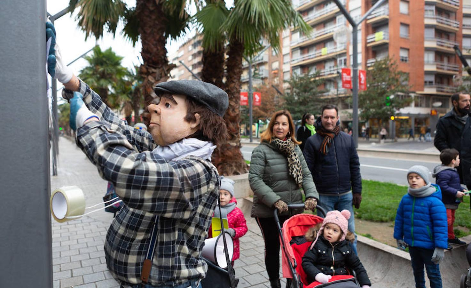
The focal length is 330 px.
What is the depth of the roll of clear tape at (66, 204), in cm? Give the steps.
Edges: (67, 186), (67, 221)
Physical span ≈ 12.6 cm
Apparent span = 221 - 186 = 35 px
Distance from the camera = focal length * physical span / apparent span = 330 * 12.6 / 35 = 118.8 cm
